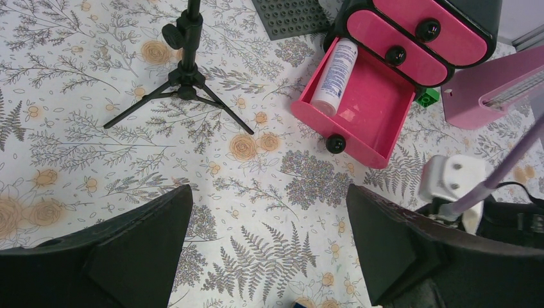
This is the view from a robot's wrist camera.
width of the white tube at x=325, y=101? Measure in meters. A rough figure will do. around 0.04 m
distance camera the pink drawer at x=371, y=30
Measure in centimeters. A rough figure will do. around 41 cm
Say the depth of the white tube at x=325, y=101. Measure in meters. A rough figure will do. around 0.40 m
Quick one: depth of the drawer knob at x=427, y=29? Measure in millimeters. around 356 mm
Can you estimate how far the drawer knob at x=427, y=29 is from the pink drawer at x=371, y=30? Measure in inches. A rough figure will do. around 3 in
